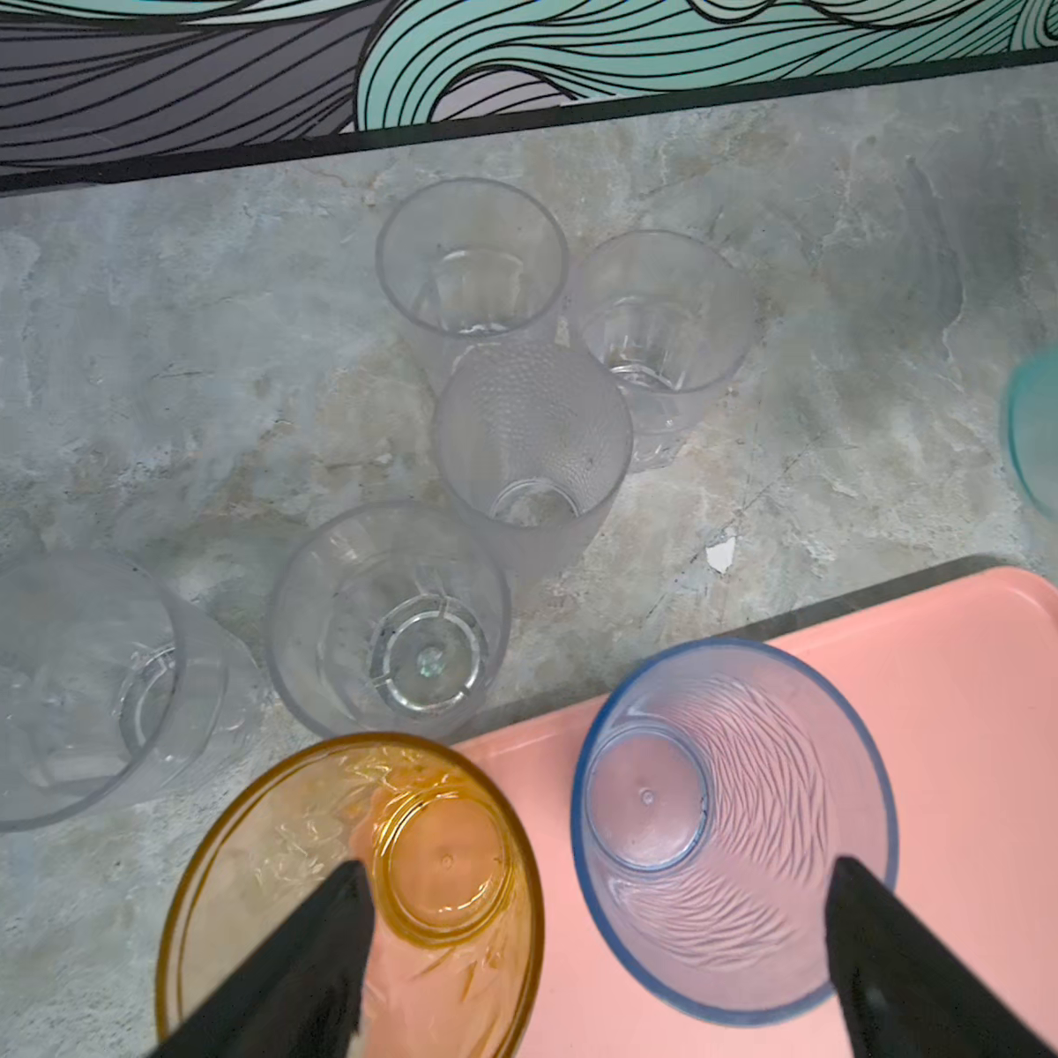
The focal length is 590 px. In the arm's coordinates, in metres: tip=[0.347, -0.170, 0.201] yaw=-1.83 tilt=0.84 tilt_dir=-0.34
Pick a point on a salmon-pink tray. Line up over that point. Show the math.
Salmon-pink tray: pixel (1055, 872)
Spot straight below the gripper: (583, 845)
Error right in the picture ≈ 0.236 m
Error up in the picture ≈ -0.025 m
Picture right, in the arm's axes = (cos(yaw), sin(yaw)) = (cos(-1.83), sin(-1.83)) = (-0.256, -0.967)
Picture up, in the arm's axes = (-sin(yaw), cos(yaw)) = (0.967, -0.256)
Move = error right × picture right + error up × picture up = 0.236 × (-0.256, -0.967) + (-0.025) × (0.967, -0.256) = (-0.085, -0.222) m
Goal = tip + move = (0.347, -0.170) + (-0.085, -0.222) = (0.262, -0.392) m
Distance to move = √((-0.085)² + (-0.222)²) = 0.238 m
Lined up already (within 0.02 m)? 0.238 ≥ 0.02, so no
